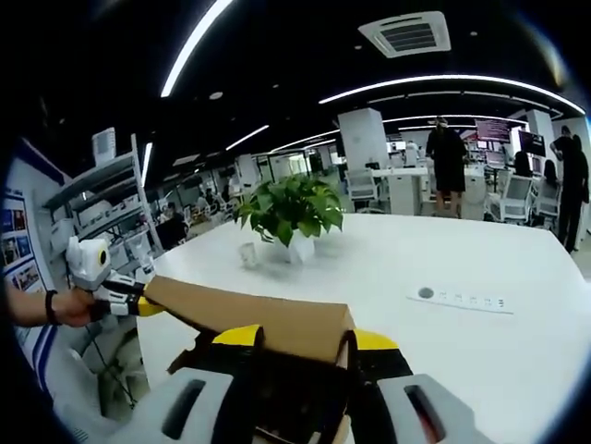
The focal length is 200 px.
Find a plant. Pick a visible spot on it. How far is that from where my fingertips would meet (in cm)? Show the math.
Where the fingertips would meet: at (320, 317), depth ≈ 12.8 cm
Plant: at (291, 213), depth ≈ 60.6 cm
Forward = object depth - fingertip depth = 60.6 - 12.8 = 47.8 cm
Right of the fingertips ≈ -5.2 cm
Down from the fingertips ≈ -13.0 cm
Distance = √(forward² + right² + down²) = √(47.8² + (-5.2)² + (-13.0)²) = 49.8 cm
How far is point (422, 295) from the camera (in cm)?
39.5
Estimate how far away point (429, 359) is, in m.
0.24
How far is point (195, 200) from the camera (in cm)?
531.9
